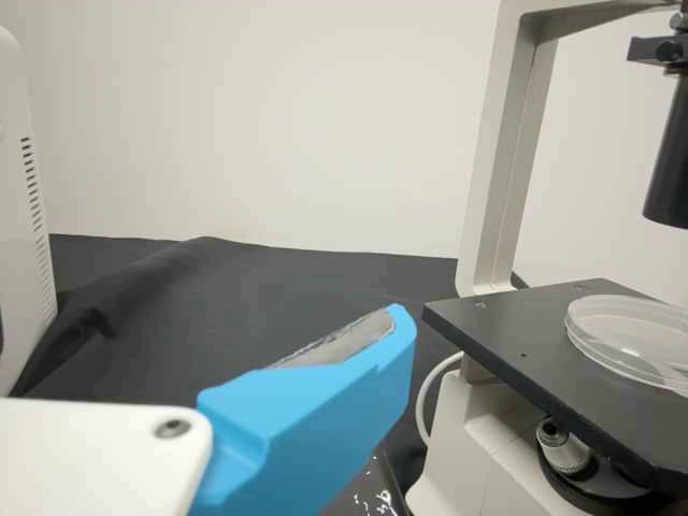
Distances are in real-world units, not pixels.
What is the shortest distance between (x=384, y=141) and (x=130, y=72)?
46.8 cm

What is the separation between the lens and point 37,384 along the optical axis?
43.7 centimetres

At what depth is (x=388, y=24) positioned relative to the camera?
80.0cm

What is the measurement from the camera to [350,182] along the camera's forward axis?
2.904ft

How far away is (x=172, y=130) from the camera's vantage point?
2.860 feet

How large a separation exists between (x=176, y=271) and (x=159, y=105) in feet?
1.047

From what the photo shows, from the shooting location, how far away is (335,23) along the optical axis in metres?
0.804

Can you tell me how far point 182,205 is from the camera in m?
0.913

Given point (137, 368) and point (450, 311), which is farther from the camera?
point (137, 368)

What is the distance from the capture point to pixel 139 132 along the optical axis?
87.6 centimetres

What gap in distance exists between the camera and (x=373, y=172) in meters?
0.879

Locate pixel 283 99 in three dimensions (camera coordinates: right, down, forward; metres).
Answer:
(-0.111, -0.284, 0.846)

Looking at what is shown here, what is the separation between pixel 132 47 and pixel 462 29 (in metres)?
0.570

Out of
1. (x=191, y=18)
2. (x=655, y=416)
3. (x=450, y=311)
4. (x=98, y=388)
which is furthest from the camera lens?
(x=191, y=18)

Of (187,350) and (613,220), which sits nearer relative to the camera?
(187,350)

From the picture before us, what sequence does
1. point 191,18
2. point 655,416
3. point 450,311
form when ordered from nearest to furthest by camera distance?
point 655,416 < point 450,311 < point 191,18

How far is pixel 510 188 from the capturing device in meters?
0.356

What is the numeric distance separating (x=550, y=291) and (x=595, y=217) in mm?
606

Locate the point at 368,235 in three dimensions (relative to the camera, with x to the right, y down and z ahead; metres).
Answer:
(0.046, -0.041, 0.914)

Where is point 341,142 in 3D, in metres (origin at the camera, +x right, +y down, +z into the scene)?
(-0.006, -0.212, 0.864)

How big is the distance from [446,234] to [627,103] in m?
0.369

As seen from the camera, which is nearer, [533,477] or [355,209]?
[533,477]

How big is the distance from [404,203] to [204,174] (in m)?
0.386
